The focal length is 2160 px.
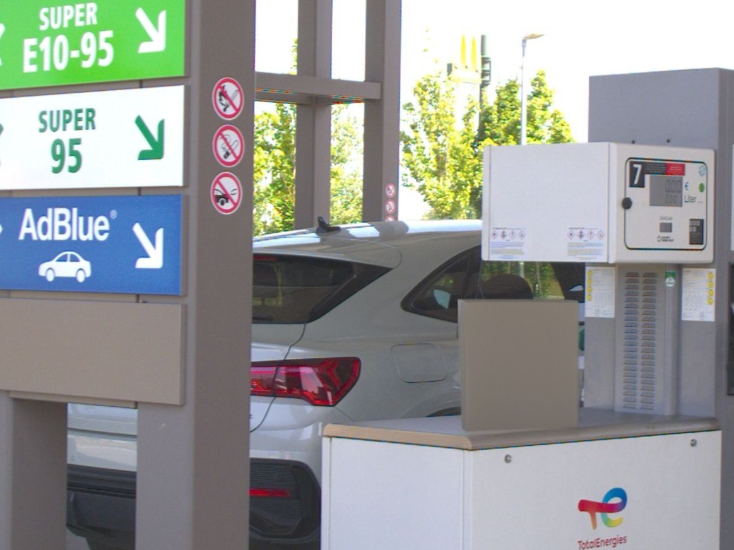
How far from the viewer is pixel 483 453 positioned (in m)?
5.95

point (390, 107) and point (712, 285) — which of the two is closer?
point (712, 285)

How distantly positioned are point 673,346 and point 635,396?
212mm

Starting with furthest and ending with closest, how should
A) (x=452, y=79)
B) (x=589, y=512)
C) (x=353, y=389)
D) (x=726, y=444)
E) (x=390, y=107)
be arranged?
1. (x=452, y=79)
2. (x=390, y=107)
3. (x=353, y=389)
4. (x=726, y=444)
5. (x=589, y=512)

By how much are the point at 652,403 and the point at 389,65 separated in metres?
8.99

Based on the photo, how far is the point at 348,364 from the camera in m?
7.76

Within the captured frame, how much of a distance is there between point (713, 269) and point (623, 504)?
83 centimetres

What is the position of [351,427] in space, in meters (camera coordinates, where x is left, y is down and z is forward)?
(0.05, 0.54, 7.72)

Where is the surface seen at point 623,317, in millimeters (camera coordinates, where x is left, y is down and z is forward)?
(-840, 140, 7111)

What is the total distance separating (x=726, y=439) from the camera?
6.72m

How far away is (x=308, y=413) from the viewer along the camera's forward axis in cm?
768

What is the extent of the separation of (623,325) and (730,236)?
0.55 m

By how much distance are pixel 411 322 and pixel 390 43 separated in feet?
25.7

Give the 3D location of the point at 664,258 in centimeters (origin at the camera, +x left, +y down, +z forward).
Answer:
(-90, -5, 653)

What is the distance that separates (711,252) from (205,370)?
2309mm

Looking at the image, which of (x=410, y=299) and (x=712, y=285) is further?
(x=410, y=299)

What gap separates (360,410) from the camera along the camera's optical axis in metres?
7.71

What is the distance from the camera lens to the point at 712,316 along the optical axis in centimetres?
686

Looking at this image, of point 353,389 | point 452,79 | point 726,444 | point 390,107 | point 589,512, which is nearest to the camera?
point 589,512

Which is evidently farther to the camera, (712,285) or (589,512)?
(712,285)

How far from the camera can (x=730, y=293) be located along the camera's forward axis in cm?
682

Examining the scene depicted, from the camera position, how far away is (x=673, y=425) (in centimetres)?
691

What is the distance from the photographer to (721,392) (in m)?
6.85
